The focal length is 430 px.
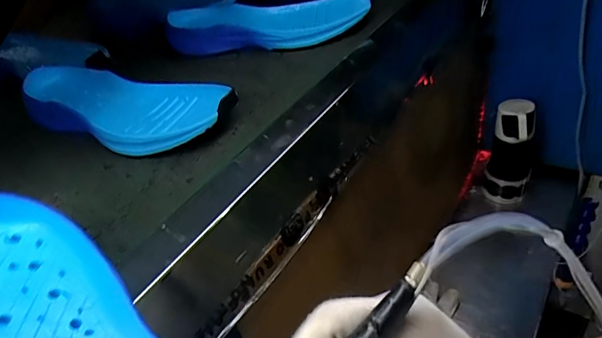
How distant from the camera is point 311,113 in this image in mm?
432

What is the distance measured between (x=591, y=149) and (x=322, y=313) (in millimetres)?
956

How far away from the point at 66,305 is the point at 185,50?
0.41 metres

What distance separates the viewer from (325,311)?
0.655ft

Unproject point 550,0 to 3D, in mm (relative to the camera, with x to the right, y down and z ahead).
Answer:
(388, -263, 668)

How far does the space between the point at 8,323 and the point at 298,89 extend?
36.2 cm

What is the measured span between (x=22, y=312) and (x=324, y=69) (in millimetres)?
397

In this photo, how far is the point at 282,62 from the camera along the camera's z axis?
0.54 metres

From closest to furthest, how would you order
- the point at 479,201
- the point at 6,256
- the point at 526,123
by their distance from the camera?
the point at 6,256
the point at 526,123
the point at 479,201

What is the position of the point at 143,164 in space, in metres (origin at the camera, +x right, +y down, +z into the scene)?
(-0.152, -0.004, 0.413)

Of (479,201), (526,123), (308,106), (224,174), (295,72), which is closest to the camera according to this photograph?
(224,174)

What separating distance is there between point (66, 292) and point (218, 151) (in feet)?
0.64

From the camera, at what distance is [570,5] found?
73.0 centimetres

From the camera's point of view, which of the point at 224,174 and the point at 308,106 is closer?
the point at 224,174

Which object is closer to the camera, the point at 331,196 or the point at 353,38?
the point at 331,196

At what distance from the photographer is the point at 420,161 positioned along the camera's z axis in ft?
3.36

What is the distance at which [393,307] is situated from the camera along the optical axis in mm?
186

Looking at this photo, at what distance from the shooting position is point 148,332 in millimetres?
237

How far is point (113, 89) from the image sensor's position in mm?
497

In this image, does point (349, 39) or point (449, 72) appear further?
point (449, 72)

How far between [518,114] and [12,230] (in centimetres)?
72.4

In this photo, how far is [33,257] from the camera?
10.18 inches

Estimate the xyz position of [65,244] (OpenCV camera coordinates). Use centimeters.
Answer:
(-14.6, 4.7, 26.6)
